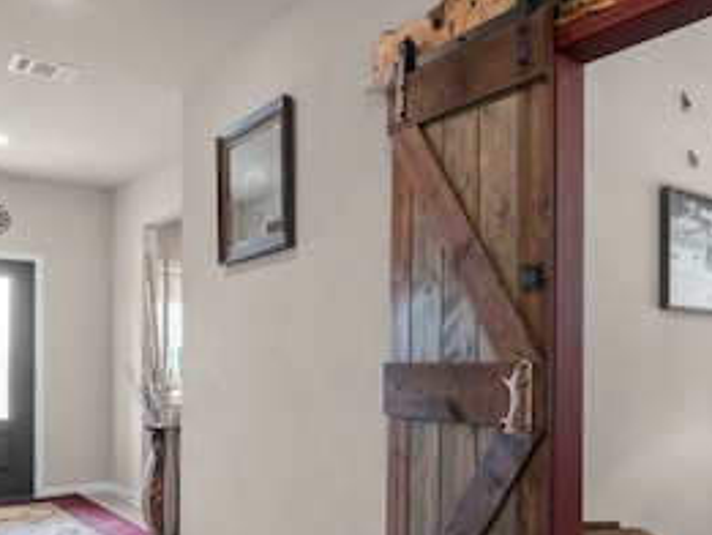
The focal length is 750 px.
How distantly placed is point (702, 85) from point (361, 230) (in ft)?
7.75

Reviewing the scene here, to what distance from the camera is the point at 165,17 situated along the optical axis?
12.8 feet

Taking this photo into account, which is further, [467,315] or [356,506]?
[356,506]

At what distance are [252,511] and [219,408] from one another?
0.64 metres

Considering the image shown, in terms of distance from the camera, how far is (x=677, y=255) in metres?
3.75

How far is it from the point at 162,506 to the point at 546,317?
356cm

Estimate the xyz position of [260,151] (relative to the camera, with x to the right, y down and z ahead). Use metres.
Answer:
(-0.40, -0.52, 3.76)

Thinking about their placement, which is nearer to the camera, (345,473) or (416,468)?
(416,468)

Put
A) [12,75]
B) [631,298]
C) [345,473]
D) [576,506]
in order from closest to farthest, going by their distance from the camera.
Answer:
[576,506] < [345,473] < [631,298] < [12,75]

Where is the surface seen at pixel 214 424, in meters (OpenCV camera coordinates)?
(-0.71, 0.85, 4.14)

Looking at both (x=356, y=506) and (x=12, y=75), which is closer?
(x=356, y=506)

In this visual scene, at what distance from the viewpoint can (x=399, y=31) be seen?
2.78 meters

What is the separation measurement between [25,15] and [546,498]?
3339 mm

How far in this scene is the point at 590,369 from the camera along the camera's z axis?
337cm

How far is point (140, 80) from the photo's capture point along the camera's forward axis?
15.6ft

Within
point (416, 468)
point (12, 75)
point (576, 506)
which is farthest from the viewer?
point (12, 75)

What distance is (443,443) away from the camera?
2384mm

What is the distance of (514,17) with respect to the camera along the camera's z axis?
2247 mm

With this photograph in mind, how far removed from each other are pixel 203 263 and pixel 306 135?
1305 millimetres

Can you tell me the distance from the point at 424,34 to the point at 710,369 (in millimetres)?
2544

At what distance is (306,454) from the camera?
3.23 m

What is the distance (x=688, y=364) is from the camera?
12.5ft

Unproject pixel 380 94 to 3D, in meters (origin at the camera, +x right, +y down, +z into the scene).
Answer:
(0.12, -0.62, 2.90)
